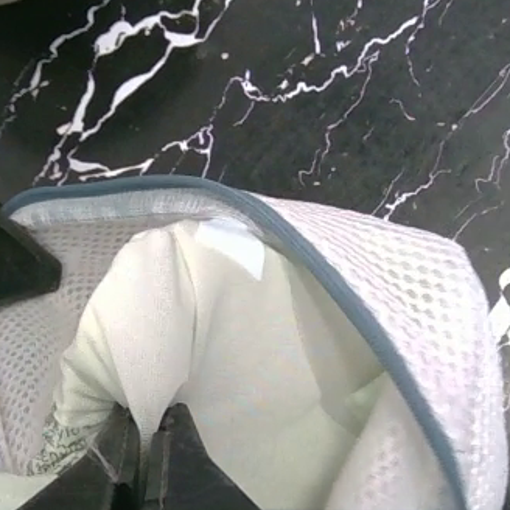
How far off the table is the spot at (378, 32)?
~0.000 metres

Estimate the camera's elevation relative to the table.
~0.280 metres

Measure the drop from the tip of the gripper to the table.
~0.138 metres

